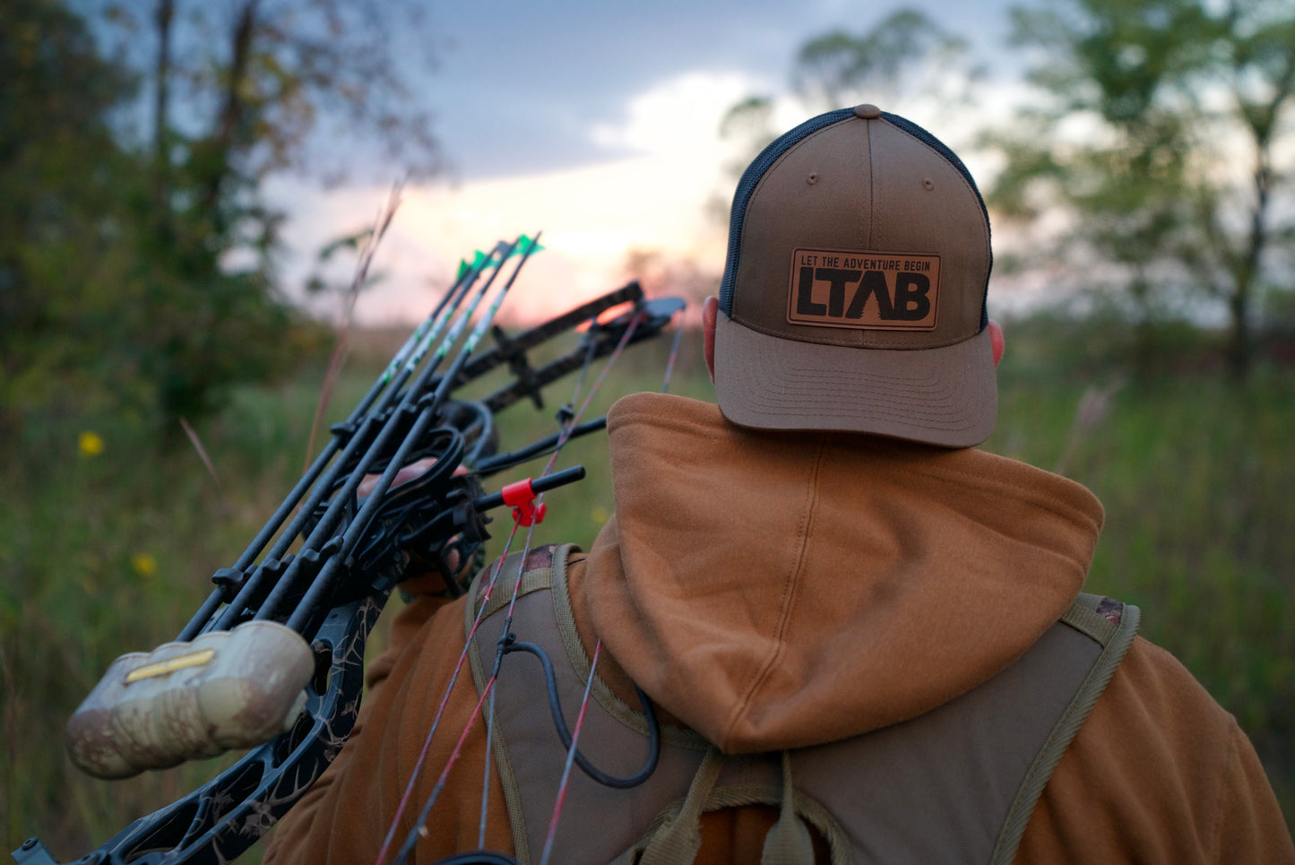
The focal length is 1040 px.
Question: Give me the depth of the hat brim.
A: 171.2 centimeters
B: 65.0 centimeters
C: 105.5 centimeters
Answer: B

Question: If I drew a straight line from the hat brim seen at (858, 386) to the leather patch on hat seen at (864, 289), how long would it be?
A: 2.0 centimeters
B: 11.7 centimeters
C: 3.6 centimeters
D: 6.5 centimeters
Answer: D

Question: Checking: how far is the brown trucker hat seen at (858, 286) from my camera right now?
A: 110.4 centimeters
B: 183.5 centimeters
C: 66.4 centimeters
Answer: C

Question: What's the z-distance of point (509, 670) from the camera?
A: 69.8 centimeters
B: 10.3 centimeters
C: 19.4 centimeters
D: 36.8 centimeters
Answer: A

Question: What is the depth value of the orange fleece hood?
A: 209.4 centimeters
B: 33.2 centimeters
C: 61.4 centimeters
D: 113.4 centimeters
Answer: C

Question: Checking: how far is point (821, 564) from my camera right now?
A: 36.7 centimeters
B: 172.8 centimeters
C: 61.5 centimeters
D: 103.0 centimeters
Answer: C

Question: Can you tell how far the leather patch on hat seen at (864, 289) is from the camera?
A: 66.4 centimeters
B: 234.3 centimeters
C: 124.7 centimeters
D: 440.1 centimeters
Answer: A

Question: Report the depth value at point (720, 488).
A: 38.0 centimeters
B: 64.0 centimeters
Answer: B

